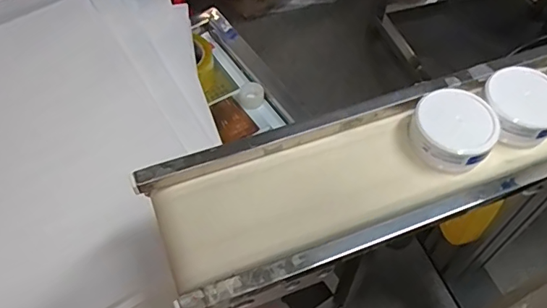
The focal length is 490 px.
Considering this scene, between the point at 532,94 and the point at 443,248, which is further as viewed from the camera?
the point at 443,248

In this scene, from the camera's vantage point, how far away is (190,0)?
4.476 feet

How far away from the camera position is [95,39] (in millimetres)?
744

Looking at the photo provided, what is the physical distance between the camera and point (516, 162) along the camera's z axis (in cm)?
47.0

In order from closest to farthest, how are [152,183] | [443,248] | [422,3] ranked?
1. [152,183]
2. [443,248]
3. [422,3]

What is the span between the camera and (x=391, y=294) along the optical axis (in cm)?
100.6

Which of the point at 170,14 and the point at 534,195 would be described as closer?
the point at 534,195

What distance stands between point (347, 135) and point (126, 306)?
1.006ft

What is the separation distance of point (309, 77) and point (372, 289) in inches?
27.11

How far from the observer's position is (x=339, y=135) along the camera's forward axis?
1.592 ft

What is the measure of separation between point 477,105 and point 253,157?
214mm

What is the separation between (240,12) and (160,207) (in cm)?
103.8

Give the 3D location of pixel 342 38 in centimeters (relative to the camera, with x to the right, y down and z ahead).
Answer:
(19.8, -33.1, 141.8)

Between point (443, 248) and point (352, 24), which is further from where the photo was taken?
point (352, 24)

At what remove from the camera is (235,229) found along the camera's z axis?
16.83 inches

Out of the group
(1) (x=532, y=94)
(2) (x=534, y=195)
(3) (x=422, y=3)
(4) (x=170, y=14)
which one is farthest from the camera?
(3) (x=422, y=3)

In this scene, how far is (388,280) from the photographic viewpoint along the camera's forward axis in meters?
1.02

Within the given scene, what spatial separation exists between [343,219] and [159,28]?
467 mm

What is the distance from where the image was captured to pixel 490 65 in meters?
0.51

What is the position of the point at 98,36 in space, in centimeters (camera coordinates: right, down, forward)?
(-26.4, -17.8, 74.7)

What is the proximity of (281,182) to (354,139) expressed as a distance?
0.09 m

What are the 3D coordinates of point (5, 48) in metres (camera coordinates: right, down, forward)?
(-0.435, -0.172, 0.802)

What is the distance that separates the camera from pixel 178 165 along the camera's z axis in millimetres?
442
